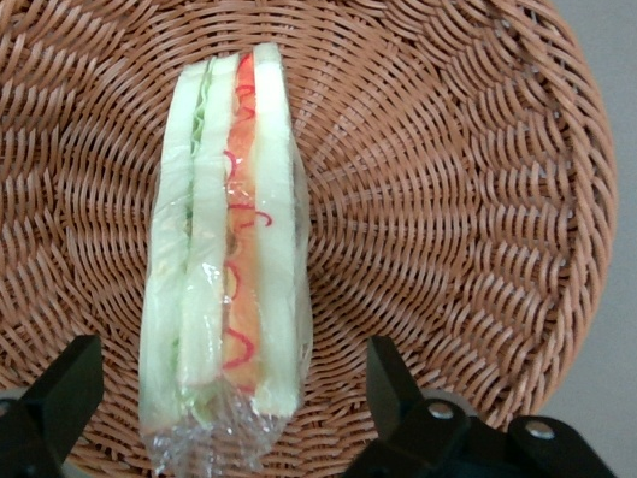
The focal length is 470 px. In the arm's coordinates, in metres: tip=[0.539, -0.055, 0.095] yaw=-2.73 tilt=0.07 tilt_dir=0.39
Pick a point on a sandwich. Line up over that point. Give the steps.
Sandwich: pixel (228, 249)
Going straight down, the gripper lands at: (238, 344)
Gap right in the image ≈ -0.002 m
Gap up in the image ≈ 0.036 m
Image right, in the arm's axes = (cos(yaw), sin(yaw)) = (cos(-2.73), sin(-2.73)) = (-0.916, -0.400)
Image up, in the arm's axes = (-sin(yaw), cos(yaw)) = (0.400, -0.916)
Move = gap right · image right + gap up · image up = -0.002 · (-0.916, -0.400) + 0.036 · (0.400, -0.916) = (0.016, -0.032) m
Target = tip + move = (0.539, -0.055) + (0.016, -0.032) = (0.555, -0.087) m
Distance to move = √(0.016² + (-0.032)²) = 0.036 m
Lined up before the move (within 0.02 m)? 0.036 ≥ 0.02, so no
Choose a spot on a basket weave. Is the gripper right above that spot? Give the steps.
Basket weave: pixel (462, 201)
Going straight down, the gripper lands at: (238, 344)
Gap right in the image ≈ 0.102 m
Gap up in the image ≈ 0.036 m
Image right, in the arm's axes = (cos(yaw), sin(yaw)) = (cos(-2.73), sin(-2.73)) = (-0.916, -0.400)
Image up, in the arm's axes = (-sin(yaw), cos(yaw)) = (0.400, -0.916)
Move = gap right · image right + gap up · image up = 0.102 · (-0.916, -0.400) + 0.036 · (0.400, -0.916) = (-0.079, -0.074) m
Target = tip + move = (0.539, -0.055) + (-0.079, -0.074) = (0.460, -0.129) m
Distance to move = √((-0.079)² + (-0.074)²) = 0.108 m
Lined up (within 0.02 m)? 0.108 ≥ 0.02, so no
